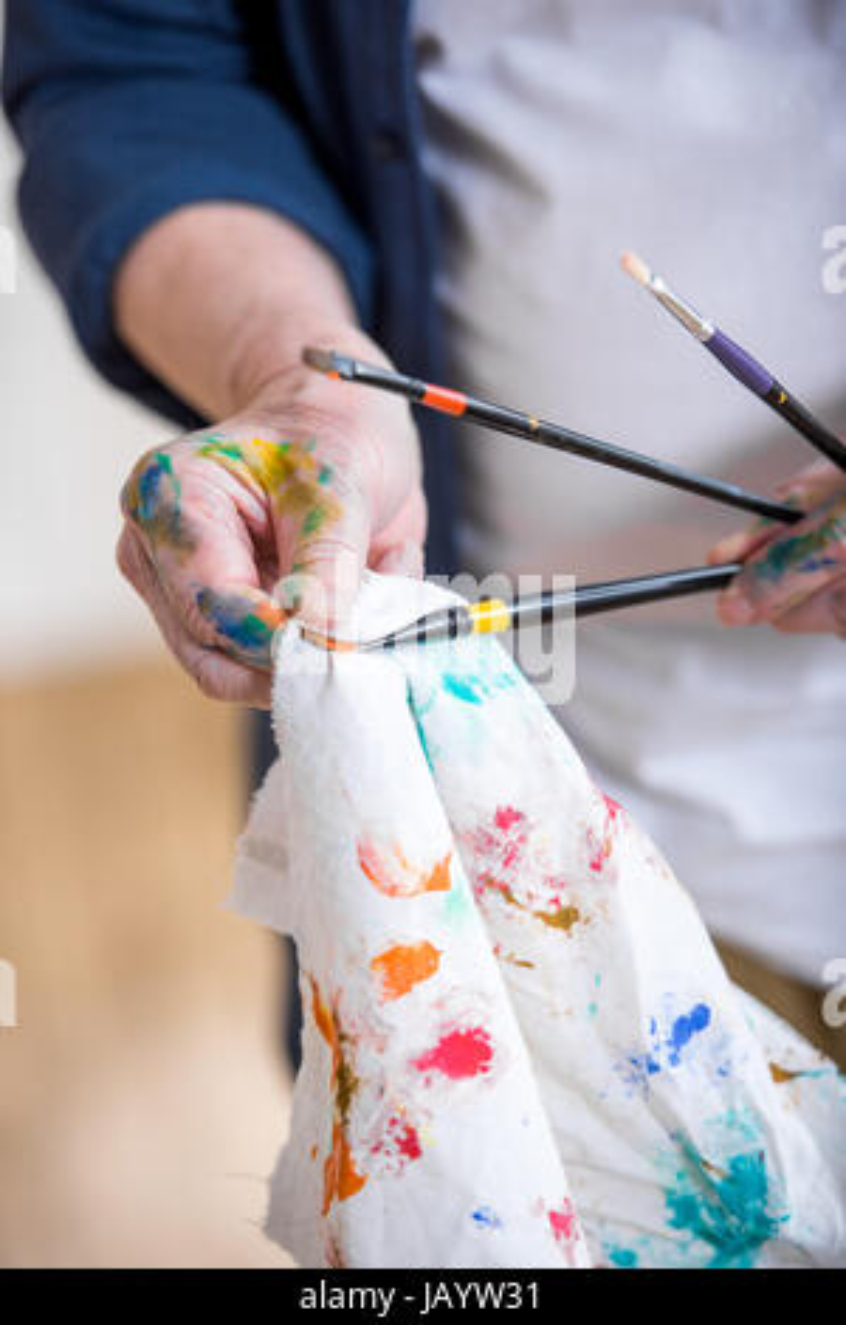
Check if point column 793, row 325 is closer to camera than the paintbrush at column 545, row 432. No
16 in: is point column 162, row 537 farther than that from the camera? Yes
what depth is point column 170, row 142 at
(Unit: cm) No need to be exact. 75 cm
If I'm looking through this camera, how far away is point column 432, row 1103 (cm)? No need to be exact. 52 cm
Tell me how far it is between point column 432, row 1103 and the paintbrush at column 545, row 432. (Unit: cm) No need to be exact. 22 cm
